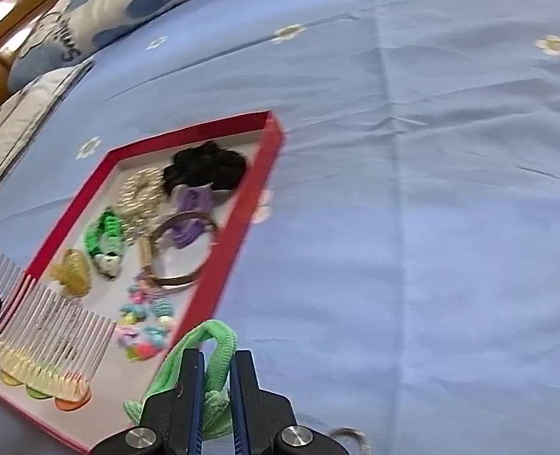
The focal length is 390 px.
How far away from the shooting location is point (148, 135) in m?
0.454

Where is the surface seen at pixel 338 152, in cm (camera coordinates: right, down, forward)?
(4.6, -5.7, 29.7)

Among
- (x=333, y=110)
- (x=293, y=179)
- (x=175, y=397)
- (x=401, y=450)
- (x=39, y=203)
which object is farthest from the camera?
(x=39, y=203)

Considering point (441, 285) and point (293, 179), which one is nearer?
point (441, 285)

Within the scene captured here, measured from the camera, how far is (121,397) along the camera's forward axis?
21.7cm

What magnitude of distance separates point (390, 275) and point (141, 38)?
82.1cm

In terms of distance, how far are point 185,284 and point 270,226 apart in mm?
71

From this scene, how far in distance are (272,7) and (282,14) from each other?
0.188 ft

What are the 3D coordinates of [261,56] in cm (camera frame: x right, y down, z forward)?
(-1.6, -21.4, 46.2)

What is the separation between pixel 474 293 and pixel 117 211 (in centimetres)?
31.4

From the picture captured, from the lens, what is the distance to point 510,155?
0.762 feet

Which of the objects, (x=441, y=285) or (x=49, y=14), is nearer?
(x=441, y=285)

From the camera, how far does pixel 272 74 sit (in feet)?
1.379

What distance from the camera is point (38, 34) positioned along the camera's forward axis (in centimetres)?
89.7

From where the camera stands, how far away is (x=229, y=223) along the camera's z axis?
254 mm

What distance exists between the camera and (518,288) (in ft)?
0.577

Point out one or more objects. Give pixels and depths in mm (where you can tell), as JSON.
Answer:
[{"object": "box", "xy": [247, 217], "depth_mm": 275}, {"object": "green hair tie", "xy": [204, 335]}, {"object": "comb", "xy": [51, 339]}]

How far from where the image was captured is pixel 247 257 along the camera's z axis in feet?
0.861
